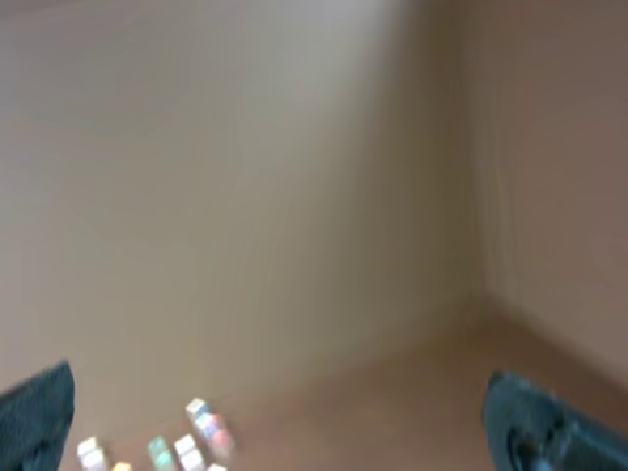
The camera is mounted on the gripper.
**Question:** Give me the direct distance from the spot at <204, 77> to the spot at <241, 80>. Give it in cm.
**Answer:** It's about 5.8 centimetres.

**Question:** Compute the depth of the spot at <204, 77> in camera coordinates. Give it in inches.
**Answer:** Looks like 25.6 inches.

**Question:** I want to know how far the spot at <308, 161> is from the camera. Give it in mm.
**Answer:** That's 737 millimetres.

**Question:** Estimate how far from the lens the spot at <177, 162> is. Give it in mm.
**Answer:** That's 670 millimetres.

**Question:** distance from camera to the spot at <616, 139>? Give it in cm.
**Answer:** Depth: 59.3 centimetres.

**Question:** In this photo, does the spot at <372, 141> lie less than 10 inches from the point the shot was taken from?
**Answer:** No.

